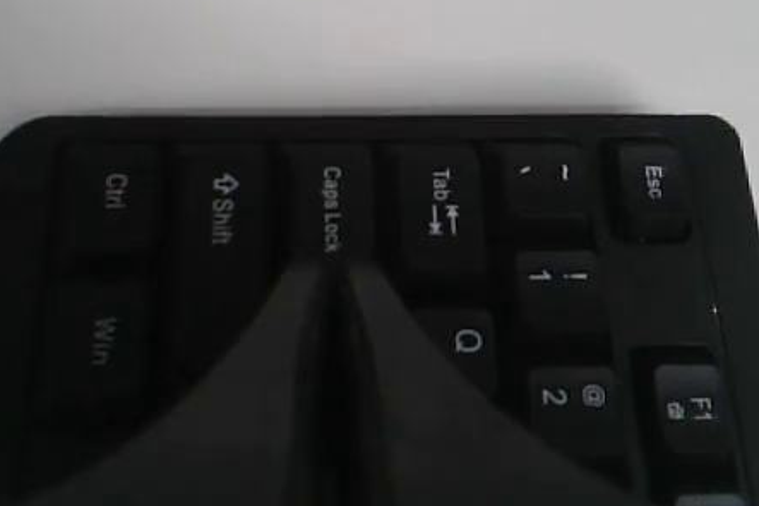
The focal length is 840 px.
Q: my fingertips and the key at (331, 191), less than 19 mm apart?
(A) Yes
(B) No
A: (B)
Q: how far r the fingers from the keyboard at (574, 258)
(A) 49 mm
(B) 27 mm
(C) 90 mm
(D) 15 mm
A: (A)
